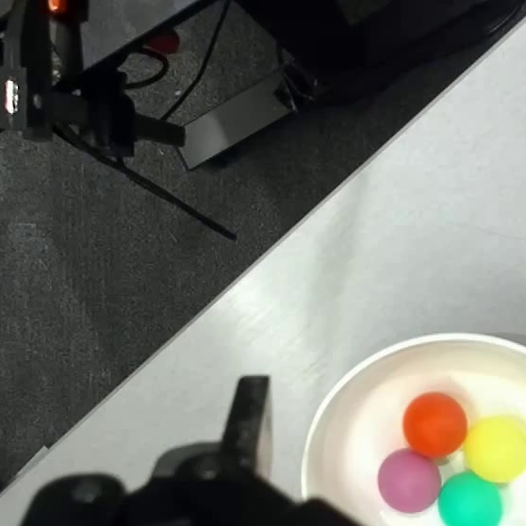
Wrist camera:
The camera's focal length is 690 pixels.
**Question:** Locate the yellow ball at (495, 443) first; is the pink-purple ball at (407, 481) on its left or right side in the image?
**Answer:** Left

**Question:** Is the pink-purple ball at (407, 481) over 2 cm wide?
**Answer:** Yes

